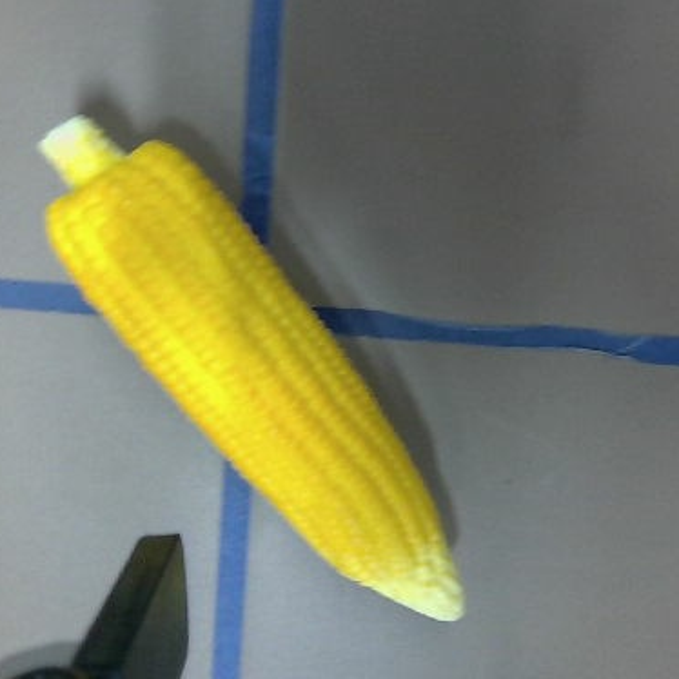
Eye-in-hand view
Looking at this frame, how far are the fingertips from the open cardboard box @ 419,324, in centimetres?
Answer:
open cardboard box not visible
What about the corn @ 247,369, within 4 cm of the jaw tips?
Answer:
no
